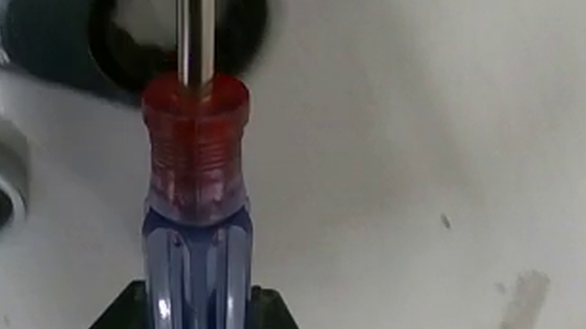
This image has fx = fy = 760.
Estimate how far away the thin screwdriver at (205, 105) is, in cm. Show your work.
Real span ≈ 1.4 cm
Opposite edges: (144, 105), (247, 105)
Apparent span = 247 - 144 = 103 px
Depth = focal length * real span / apparent span = 760 * 1.4 / 103 = 10.3 cm
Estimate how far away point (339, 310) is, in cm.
18.0
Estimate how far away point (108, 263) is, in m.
0.153
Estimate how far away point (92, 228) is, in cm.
14.6
